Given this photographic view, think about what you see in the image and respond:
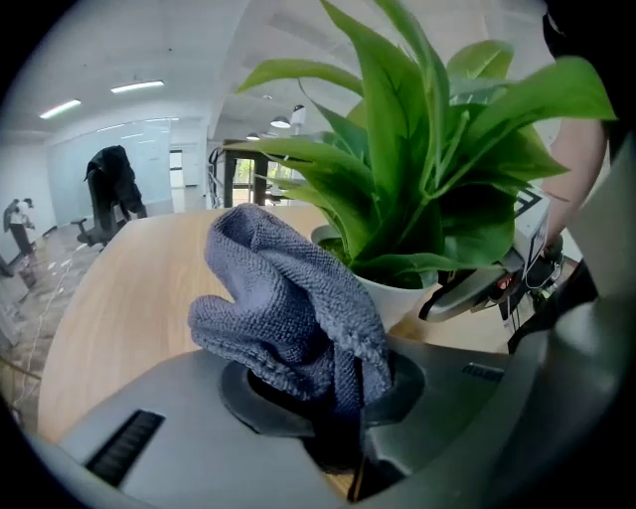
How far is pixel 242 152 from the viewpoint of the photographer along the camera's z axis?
53.1cm

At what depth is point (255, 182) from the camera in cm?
65.0

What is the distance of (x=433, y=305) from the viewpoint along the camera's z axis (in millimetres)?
101
